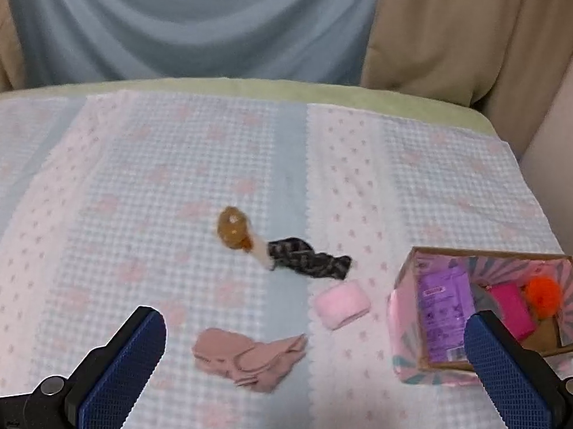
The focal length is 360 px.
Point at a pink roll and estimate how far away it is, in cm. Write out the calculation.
Position in the image: (341, 306)
Opposite edges: (319, 316), (364, 291)
Apparent size = sqrt((364 - 319)^2 + (316 - 291)^2) = 51 px
Real size ≈ 7.7 cm
Distance = focal length * real size / apparent size = 360 * 7.7 / 51 = 54.4 cm
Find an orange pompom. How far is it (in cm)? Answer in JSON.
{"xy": [542, 293], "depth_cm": 49.7}
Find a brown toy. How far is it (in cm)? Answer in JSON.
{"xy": [232, 228], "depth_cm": 55.3}
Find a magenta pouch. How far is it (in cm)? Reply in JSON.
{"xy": [509, 313], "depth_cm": 48.2}
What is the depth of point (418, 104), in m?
0.925
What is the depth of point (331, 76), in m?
1.064
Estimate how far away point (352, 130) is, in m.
0.799
